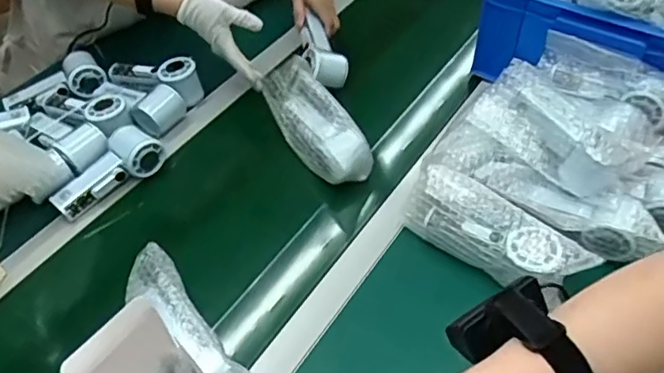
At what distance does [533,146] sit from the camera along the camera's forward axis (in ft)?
2.23

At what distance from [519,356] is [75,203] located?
1.940 feet

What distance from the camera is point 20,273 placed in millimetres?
694

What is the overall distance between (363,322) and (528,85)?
0.36 metres

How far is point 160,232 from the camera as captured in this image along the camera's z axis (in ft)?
4.43

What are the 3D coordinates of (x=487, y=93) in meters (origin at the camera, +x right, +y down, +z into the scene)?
(0.201, -0.120, 0.728)

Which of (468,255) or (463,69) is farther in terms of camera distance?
(463,69)

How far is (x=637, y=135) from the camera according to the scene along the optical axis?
663mm

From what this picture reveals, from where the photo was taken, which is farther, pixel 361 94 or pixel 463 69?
pixel 361 94

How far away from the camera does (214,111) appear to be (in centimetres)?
88.7

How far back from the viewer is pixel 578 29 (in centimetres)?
72.6

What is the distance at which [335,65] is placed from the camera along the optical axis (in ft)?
2.78

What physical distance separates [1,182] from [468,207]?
0.54 metres

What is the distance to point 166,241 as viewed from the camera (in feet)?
4.47

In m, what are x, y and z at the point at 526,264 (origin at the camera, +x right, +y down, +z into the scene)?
(0.207, 0.083, 0.599)

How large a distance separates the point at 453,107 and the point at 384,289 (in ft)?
1.17

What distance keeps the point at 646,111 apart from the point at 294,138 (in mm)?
442

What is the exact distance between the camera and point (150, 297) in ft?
1.98

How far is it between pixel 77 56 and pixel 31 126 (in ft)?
0.47

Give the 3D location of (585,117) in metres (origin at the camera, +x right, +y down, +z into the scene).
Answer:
(0.296, -0.081, 0.659)

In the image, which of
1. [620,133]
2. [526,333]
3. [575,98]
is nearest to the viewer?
[526,333]

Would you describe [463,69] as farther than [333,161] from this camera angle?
Yes

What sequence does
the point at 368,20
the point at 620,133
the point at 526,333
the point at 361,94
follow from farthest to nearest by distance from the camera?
the point at 361,94
the point at 368,20
the point at 620,133
the point at 526,333
